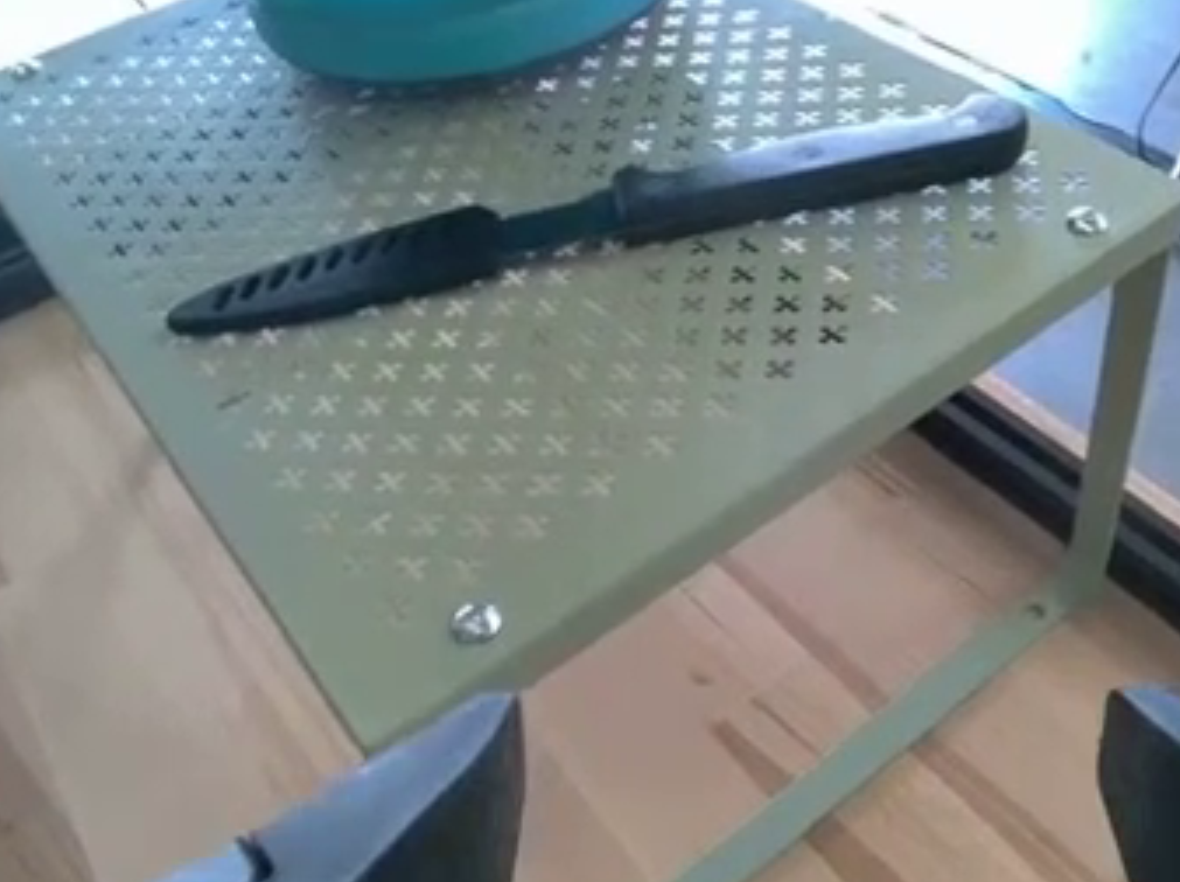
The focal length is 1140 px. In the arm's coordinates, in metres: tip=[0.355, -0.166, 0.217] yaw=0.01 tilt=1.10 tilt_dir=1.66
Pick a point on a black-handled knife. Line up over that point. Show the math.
Black-handled knife: at (838, 166)
Spot straight below the gripper: below the picture
Error right in the picture: about 0.009 m
Error up in the picture: about 0.195 m
Picture right, in the arm's axes = (cos(yaw), sin(yaw)) = (cos(0.01), sin(0.01)) = (1.000, 0.010)
Picture up, in the arm's axes = (-sin(yaw), cos(yaw)) = (-0.010, 1.000)
Move = error right * picture right + error up * picture up = 0.009 * (1.000, 0.010) + 0.195 * (-0.010, 1.000) = (0.007, 0.195) m
Target = tip + move = (0.355, -0.166) + (0.007, 0.195) = (0.362, 0.029) m
Distance to move = sqrt(0.007^2 + 0.195^2) = 0.195 m
Lined up to begin with (within 0.02 m)? 0.195 >= 0.02, so no
